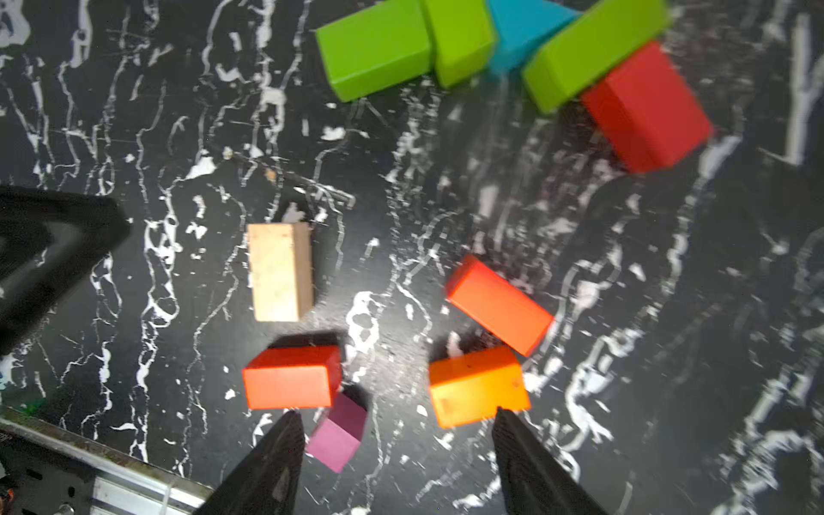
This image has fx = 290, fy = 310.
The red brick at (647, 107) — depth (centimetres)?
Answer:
15.5
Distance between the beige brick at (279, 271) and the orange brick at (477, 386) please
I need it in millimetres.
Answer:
141
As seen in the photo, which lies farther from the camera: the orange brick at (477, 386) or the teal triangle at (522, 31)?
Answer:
orange brick
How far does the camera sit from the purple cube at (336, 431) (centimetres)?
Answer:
19.4
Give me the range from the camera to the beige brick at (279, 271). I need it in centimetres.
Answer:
18.0
